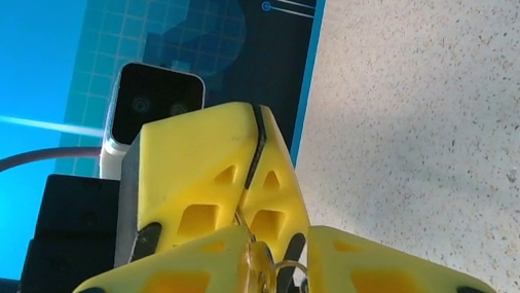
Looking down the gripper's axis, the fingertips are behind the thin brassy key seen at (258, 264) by 0.5in.
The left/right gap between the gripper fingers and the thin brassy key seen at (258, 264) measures 0.2in left.
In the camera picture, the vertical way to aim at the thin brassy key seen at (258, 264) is down.
